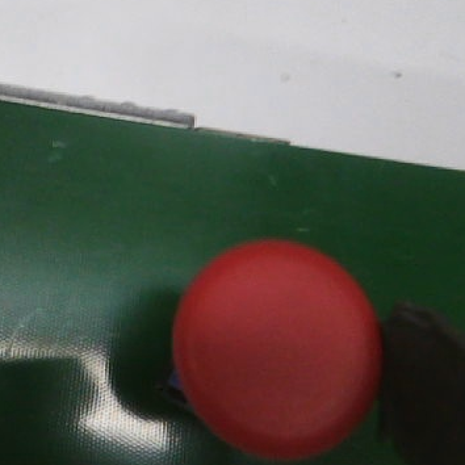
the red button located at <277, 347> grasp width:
3.7 cm
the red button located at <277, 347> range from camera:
11.4 cm
